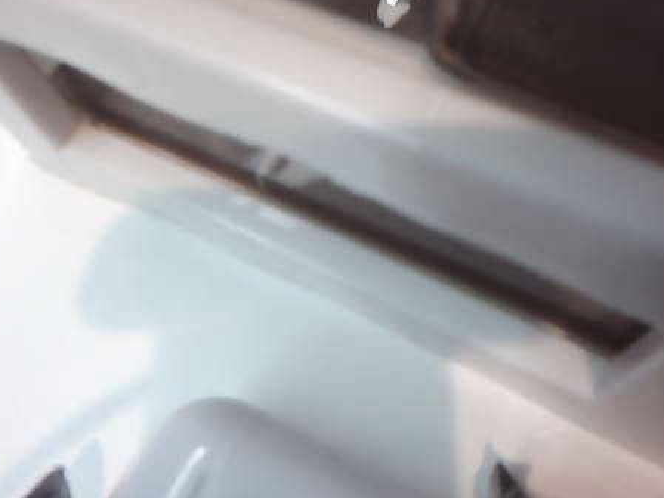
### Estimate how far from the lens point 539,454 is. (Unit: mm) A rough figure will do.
roughly 112 mm

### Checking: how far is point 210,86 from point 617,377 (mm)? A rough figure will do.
roughly 67 mm

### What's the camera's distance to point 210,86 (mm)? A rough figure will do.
roughly 74 mm

